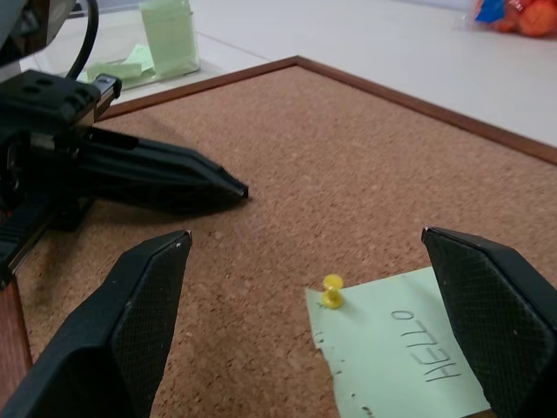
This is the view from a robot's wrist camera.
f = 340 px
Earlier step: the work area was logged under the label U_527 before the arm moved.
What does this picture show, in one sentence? It shows black robotic grippers over a cork board that has a handwritten note pinned to it.
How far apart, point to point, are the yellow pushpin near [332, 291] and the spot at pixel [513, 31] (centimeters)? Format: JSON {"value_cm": 52.7}
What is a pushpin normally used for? It is used to fasten paper or other thin items to a board or wall.
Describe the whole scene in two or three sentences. A wood-framed cork board lies on a pale surface, with a light green note reading HELLO fixed to it by a yellow pushpin. Dark gripper fingers reach in from the bottom edge, and another black robotic gripper extends from the left. In the background are some green papers and a bag holding orange, round items.
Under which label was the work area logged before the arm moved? The work area was logged under the label U_527.
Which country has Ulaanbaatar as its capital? Ulaanbaatar is the capital of Mongolia.
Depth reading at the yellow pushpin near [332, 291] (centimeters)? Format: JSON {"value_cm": 12.1}
